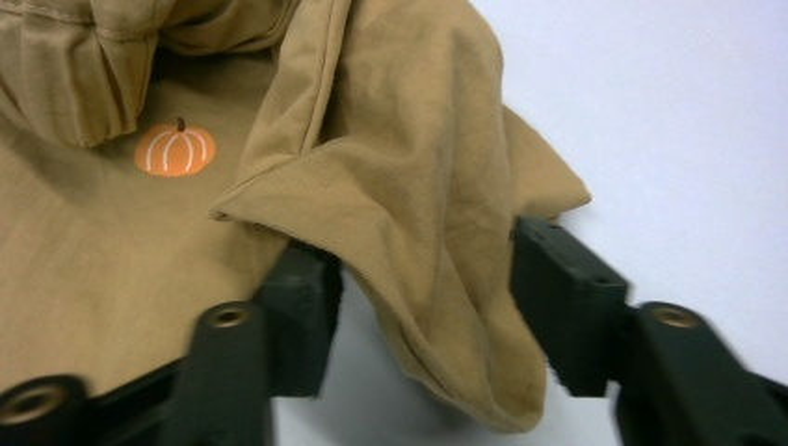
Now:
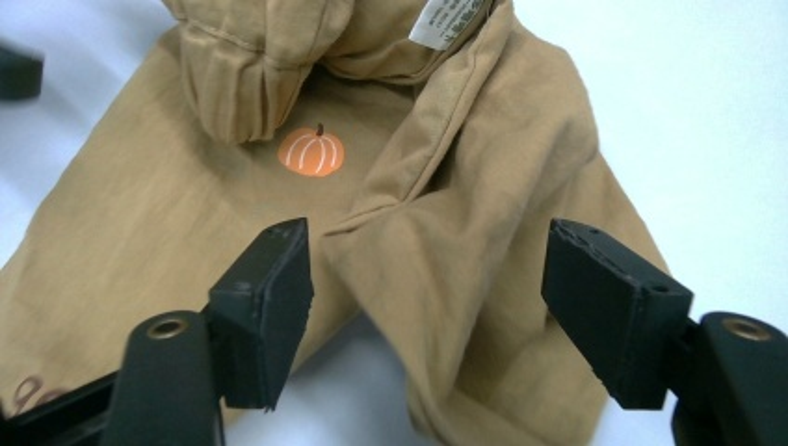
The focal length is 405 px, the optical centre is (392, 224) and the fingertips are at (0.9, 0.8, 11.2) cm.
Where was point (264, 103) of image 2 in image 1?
[115, 87]
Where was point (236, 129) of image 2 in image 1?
[89, 126]
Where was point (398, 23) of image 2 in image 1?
out of view
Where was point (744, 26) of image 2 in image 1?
out of view
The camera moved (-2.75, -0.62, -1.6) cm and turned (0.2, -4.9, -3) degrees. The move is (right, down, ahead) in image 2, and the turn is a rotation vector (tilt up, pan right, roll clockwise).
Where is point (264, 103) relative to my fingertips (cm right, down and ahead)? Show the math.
Match in image 1: (115, 87)
Lens distortion: small
Corrected for the turn = (115, 87) rotated by (-0.2, 4.9, 3) degrees = (170, 83)
Parallax in x = 170 − 264 = -94 px
Pixels from centre = 170 − 392 = -222 px
Depth = (focal length × move right − pixels from centre × move ahead) / parallax = (405 × (-2.75) − (-222) × (-1.6)) / (-94) = (-1113.75 − 355.2) / (-94) = -1468.95 / (-94) = 15.6 cm
Right of the camera = (x − centre x) × depth / focal length = (264 − 392) × 15.6 / 405 = -4.9 cm
Down from the camera = (y − centre y) × depth / focal length = (103 − 224) × 15.6 / 405 = -4.7 cm
Offset = (right, down, depth) − fingertips = (-4.9, -4.7, 15.6) − (0.9, 0.8, 11.2) = (-5.8, -5.5, 4.4) cm
Would closing now pinch that exact spot? no
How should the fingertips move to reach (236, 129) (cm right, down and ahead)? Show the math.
Match in image 1: (89, 126)
Lens distortion: small
Corrected for the turn = (89, 126) rotated by (-0.2, 4.9, 3) degrees = (145, 119)
Parallax in x = 145 − 236 = -91 px
Pixels from centre = 145 − 392 = -247 px
Depth = (focal length × move right − pixels from centre × move ahead) / parallax = (405 × (-2.75) − (-247) × (-1.6)) / (-91) = (-1113.75 − 395.2) / (-91) = -1508.95 / (-91) = 16.6 cm
Right of the camera = (x − centre x) × depth / focal length = (236 − 392) × 16.6 / 405 = -6.4 cm
Down from the camera = (y − centre y) × depth / focal length = (129 − 224) × 16.6 / 405 = -3.9 cm
Offset = (right, down, depth) − fingertips = (-6.4, -3.9, 16.6) − (0.9, 0.8, 11.2) = (-7.3, -4.7, 5.4) cm
Would closing now pinch that exact spot? no
